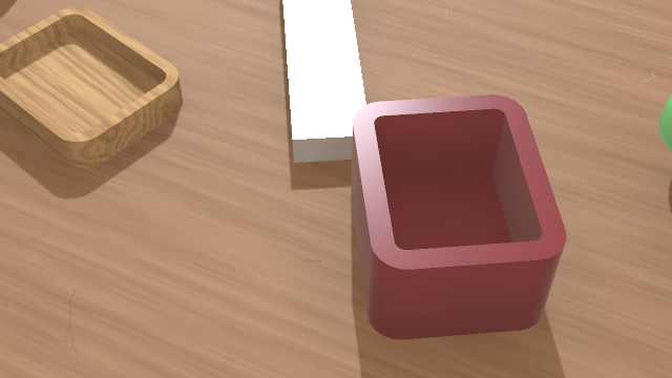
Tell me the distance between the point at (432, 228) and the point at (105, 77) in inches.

Around 6 in

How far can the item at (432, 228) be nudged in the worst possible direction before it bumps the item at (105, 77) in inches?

Around 3 in

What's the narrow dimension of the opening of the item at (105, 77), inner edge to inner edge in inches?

Around 2 in

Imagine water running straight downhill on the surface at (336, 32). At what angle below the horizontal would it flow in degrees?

Around 0 deg

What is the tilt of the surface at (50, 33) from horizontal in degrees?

Around 90 deg

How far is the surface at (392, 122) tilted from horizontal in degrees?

Around 90 deg

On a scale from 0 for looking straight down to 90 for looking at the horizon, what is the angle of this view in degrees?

Around 41 deg

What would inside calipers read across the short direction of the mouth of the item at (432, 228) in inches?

Around 2 in

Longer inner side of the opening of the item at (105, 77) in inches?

Around 3 in

